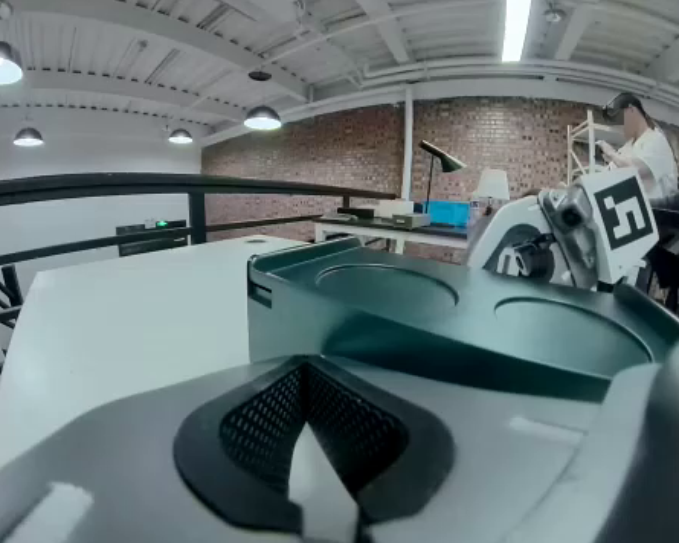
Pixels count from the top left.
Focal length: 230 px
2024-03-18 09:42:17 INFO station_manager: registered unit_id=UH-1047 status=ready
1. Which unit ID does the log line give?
The unit ID is UH-1047.
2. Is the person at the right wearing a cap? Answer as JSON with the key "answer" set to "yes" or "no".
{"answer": "yes"}
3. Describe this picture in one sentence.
A wide-angle view from a gripper shows a dark green object with two round recesses next to a white surface, with a brick wall, a cluttered table, a white robotic device and a person in a cap in the background.
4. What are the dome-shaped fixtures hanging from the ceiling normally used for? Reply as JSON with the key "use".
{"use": "lighting up the room"}
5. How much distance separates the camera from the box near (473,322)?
Estimated at 3.9 in.
